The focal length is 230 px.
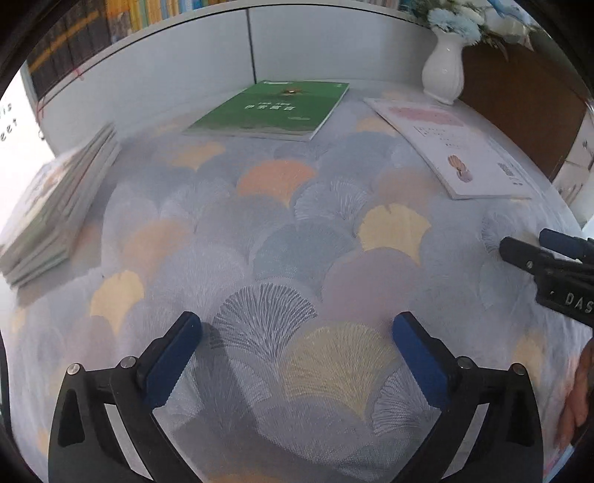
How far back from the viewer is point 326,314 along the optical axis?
0.334 feet

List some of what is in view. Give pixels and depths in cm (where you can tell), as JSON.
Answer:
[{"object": "green book", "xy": [273, 110], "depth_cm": 22.5}, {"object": "white vase", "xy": [444, 71]}, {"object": "grey partition wall", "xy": [186, 74], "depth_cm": 26.6}, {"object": "patterned tablecloth", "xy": [282, 238], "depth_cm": 12.6}]

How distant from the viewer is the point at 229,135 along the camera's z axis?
198mm

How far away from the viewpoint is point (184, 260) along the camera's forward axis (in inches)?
4.75

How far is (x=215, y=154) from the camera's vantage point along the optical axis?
17.9 cm

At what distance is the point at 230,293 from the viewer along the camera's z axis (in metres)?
0.109

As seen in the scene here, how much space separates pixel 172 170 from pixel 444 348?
0.221 m

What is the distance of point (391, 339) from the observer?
93 millimetres

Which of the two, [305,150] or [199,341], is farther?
[305,150]

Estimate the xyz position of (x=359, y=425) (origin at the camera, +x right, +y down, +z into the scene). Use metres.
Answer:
(0.027, 0.076, 0.073)

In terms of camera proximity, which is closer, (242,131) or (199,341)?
(199,341)

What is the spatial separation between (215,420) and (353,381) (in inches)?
2.53

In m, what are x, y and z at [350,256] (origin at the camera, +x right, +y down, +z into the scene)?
(0.029, 0.005, 0.118)

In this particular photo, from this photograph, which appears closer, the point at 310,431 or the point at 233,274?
the point at 310,431

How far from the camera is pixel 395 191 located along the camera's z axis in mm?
144

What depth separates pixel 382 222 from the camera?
0.424 feet

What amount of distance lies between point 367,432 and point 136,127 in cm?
46.2

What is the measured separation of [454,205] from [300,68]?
35.4 cm
